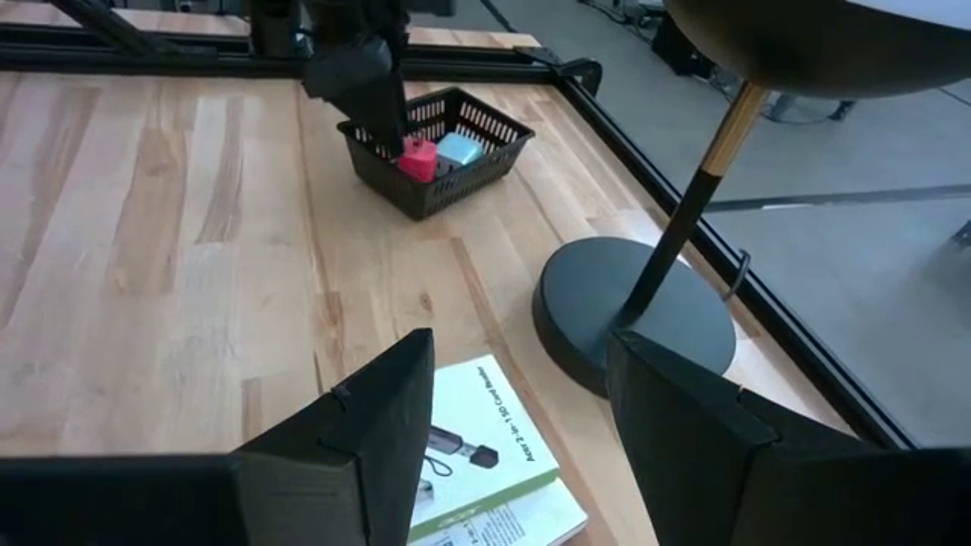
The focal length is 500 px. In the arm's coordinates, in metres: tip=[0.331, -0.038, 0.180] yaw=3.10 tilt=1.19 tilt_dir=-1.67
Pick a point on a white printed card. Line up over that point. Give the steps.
White printed card: at (486, 454)
Spot straight below the gripper: below the picture
Error right in the picture ~ 0.011 m
Error up in the picture ~ 0.057 m
Picture right, in the arm's axes = (cos(yaw), sin(yaw)) = (cos(3.10), sin(3.10)) = (-0.999, 0.042)
Picture up, in the arm's axes = (-sin(yaw), cos(yaw)) = (-0.042, -0.999)
Move = error right * picture right + error up * picture up = 0.011 * (-0.999, 0.042) + 0.057 * (-0.042, -0.999) = (-0.013, -0.056) m
New position = tip + move = (0.331, -0.038) + (-0.013, -0.056) = (0.318, -0.094) m
Distance to move = sqrt((-0.013)**2 + (-0.056)**2) = 0.057 m
Lined up before the move (within 0.02 m)? 0.057 >= 0.02, so no
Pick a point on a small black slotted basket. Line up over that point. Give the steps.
Small black slotted basket: at (440, 144)
Spot straight below the gripper: below the picture
Error right in the picture ~ -0.033 m
Error up in the picture ~ 0.369 m
Picture right, in the arm's axes = (cos(yaw), sin(yaw)) = (cos(3.10), sin(3.10)) = (-0.999, 0.042)
Picture up, in the arm's axes = (-sin(yaw), cos(yaw)) = (-0.042, -0.999)
Move = error right * picture right + error up * picture up = -0.033 * (-0.999, 0.042) + 0.369 * (-0.042, -0.999) = (0.017, -0.370) m
New position = tip + move = (0.331, -0.038) + (0.017, -0.370) = (0.348, -0.408) m
Distance to move = sqrt(0.017**2 + (-0.370)**2) = 0.370 m
Lined up before the move (within 0.02 m)? 0.370 >= 0.02, so no
